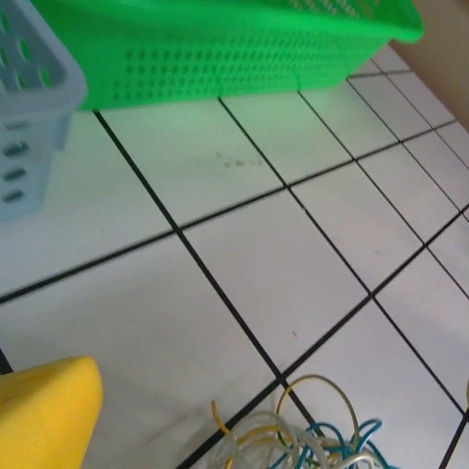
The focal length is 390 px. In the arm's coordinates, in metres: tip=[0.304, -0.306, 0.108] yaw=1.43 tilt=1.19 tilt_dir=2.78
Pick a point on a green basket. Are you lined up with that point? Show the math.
Green basket: at (141, 51)
Spot straight below the gripper: (165, 445)
Error right in the picture ≈ -0.063 m
Error up in the picture ≈ 0.167 m
Picture right, in the arm's axes = (cos(yaw), sin(yaw)) = (cos(1.43), sin(1.43)) = (0.140, 0.990)
Picture up, in the arm's axes = (-sin(yaw), cos(yaw)) = (-0.990, 0.140)
Move = error right × picture right + error up × picture up = -0.063 × (0.140, 0.990) + 0.167 × (-0.990, 0.140) = (-0.174, -0.039) m
Target = tip + move = (0.304, -0.306) + (-0.174, -0.039) = (0.130, -0.345) m
Length of the move = √((-0.174)² + (-0.039)²) = 0.178 m
Lined up (within 0.02 m)? 0.178 ≥ 0.02, so no
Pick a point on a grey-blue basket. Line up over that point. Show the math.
Grey-blue basket: at (13, 70)
Spot straight below the gripper: (165, 445)
Error right in the picture ≈ -0.102 m
Error up in the picture ≈ 0.116 m
Picture right, in the arm's axes = (cos(yaw), sin(yaw)) = (cos(1.43), sin(1.43)) = (0.140, 0.990)
Picture up, in the arm's axes = (-sin(yaw), cos(yaw)) = (-0.990, 0.140)
Move = error right × picture right + error up × picture up = -0.102 × (0.140, 0.990) + 0.116 × (-0.990, 0.140) = (-0.129, -0.085) m
Target = tip + move = (0.304, -0.306) + (-0.129, -0.085) = (0.175, -0.391) m
Length of the move = √((-0.129)² + (-0.085)²) = 0.154 m
Lined up before the move (within 0.02 m)? 0.154 ≥ 0.02, so no
